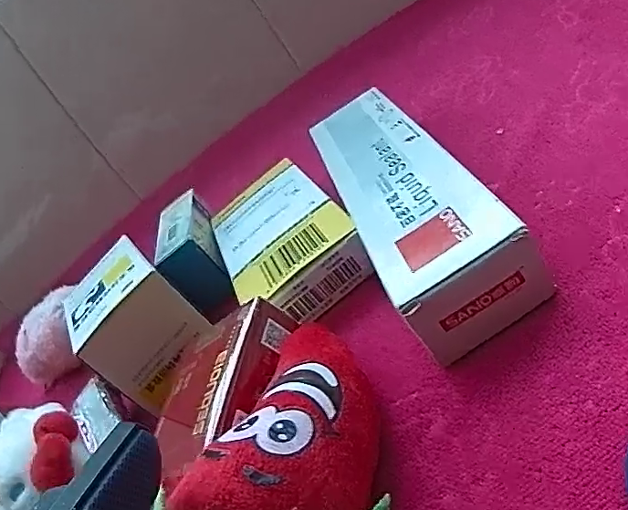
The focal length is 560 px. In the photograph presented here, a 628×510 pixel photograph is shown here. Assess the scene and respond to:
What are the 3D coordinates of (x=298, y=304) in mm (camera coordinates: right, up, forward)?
(-6, -19, 214)

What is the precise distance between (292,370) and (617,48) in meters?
0.215

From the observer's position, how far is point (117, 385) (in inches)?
8.90

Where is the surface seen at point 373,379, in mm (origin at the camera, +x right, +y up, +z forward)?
(19, -40, 177)

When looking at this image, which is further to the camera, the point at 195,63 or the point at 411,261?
the point at 195,63

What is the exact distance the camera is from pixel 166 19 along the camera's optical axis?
0.460 metres

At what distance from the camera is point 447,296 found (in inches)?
5.77

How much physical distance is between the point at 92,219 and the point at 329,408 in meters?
0.450

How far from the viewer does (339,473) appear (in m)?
0.123

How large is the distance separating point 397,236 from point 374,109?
0.363 ft

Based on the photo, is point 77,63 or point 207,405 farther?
point 77,63

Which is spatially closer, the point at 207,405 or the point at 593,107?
the point at 207,405

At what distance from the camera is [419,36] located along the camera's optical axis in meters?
0.404

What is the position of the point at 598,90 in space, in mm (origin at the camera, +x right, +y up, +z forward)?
(121, 73, 214)

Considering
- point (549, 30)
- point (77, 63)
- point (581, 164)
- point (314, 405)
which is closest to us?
point (314, 405)

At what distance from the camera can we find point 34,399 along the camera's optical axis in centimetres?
35.4

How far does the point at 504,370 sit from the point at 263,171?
0.266 m

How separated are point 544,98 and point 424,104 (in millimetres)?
83

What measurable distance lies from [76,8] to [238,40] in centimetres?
15.5

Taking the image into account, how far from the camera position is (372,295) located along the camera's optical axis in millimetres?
209

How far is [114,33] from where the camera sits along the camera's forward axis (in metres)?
0.456

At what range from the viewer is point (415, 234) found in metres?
0.168

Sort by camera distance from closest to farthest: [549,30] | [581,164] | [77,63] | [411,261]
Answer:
[411,261]
[581,164]
[549,30]
[77,63]
